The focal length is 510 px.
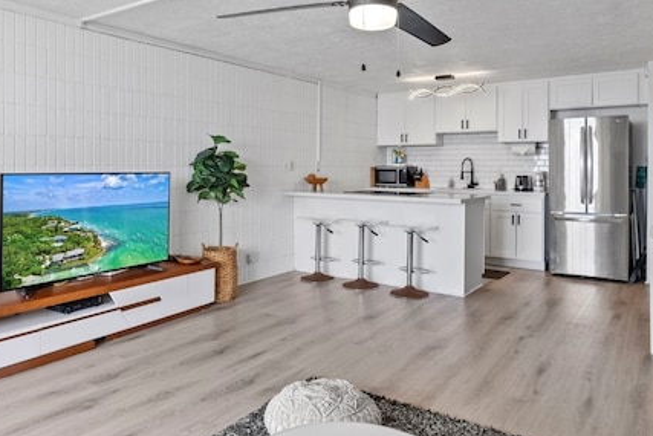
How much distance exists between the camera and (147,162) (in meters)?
4.46

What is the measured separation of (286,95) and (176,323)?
9.85 feet

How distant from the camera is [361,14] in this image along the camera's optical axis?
2242 millimetres

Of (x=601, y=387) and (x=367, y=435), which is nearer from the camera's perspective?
(x=367, y=435)

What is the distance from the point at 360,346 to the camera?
144 inches

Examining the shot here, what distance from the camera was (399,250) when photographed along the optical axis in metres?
5.44

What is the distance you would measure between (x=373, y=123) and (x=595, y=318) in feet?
14.1

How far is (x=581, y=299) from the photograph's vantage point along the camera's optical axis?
16.5 feet

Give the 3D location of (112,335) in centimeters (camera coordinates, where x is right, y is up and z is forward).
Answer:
(-157, -85, 378)

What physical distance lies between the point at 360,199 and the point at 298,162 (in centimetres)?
103

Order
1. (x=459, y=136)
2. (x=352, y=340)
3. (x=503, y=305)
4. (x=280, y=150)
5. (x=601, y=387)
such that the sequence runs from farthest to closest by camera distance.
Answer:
1. (x=459, y=136)
2. (x=280, y=150)
3. (x=503, y=305)
4. (x=352, y=340)
5. (x=601, y=387)

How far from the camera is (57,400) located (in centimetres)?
283

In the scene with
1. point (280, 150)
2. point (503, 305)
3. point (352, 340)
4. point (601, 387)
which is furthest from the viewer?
point (280, 150)

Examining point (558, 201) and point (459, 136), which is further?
point (459, 136)

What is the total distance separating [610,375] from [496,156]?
14.0 ft

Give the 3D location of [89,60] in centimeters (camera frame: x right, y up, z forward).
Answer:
(-190, 126, 397)

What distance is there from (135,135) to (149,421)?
2575mm

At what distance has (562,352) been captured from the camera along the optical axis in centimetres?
356

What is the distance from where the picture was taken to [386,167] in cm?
760

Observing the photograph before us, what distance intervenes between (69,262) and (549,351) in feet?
11.2

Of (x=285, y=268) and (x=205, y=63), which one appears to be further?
(x=285, y=268)

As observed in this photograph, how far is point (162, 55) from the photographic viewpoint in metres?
4.53

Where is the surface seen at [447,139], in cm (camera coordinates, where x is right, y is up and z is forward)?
(178, 116, 743)
